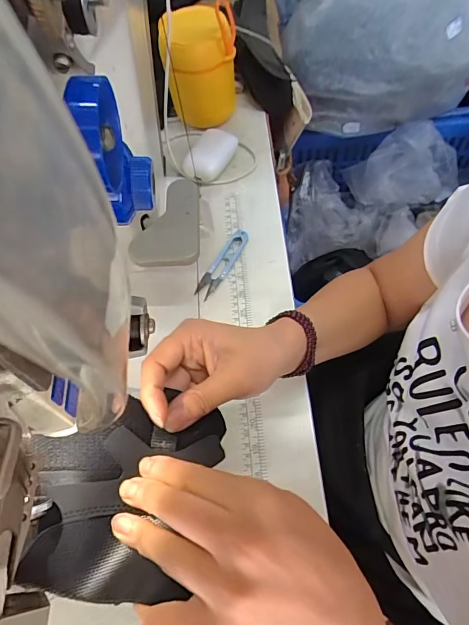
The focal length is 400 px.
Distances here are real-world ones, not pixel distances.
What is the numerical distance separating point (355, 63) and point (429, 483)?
25.23 inches

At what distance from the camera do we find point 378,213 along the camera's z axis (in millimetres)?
817

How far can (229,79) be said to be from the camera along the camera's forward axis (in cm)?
53.8

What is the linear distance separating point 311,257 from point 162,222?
50.6cm

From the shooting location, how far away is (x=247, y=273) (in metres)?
0.490

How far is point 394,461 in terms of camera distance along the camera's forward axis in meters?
0.358

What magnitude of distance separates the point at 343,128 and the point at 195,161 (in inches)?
15.46

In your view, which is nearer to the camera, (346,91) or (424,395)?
(424,395)

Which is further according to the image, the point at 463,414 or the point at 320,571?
the point at 463,414

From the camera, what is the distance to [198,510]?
0.188m

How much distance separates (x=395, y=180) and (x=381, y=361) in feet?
1.635

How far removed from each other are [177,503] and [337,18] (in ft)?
2.314

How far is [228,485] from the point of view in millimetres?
196

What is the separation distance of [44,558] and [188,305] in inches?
11.91

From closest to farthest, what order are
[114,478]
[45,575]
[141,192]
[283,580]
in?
1. [141,192]
2. [283,580]
3. [45,575]
4. [114,478]

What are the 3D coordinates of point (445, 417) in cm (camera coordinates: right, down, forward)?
(15.9, 7.9, 30.2)

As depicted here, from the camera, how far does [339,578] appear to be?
18.7 cm

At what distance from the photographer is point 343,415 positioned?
46.7cm

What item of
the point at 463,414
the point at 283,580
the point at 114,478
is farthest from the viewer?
the point at 463,414

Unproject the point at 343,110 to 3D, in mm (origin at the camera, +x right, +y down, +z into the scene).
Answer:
(197, -368, 731)

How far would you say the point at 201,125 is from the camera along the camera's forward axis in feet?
1.939

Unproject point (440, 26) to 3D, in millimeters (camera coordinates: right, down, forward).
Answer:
(319, -442, 622)

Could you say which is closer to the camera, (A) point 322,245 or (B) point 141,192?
(B) point 141,192
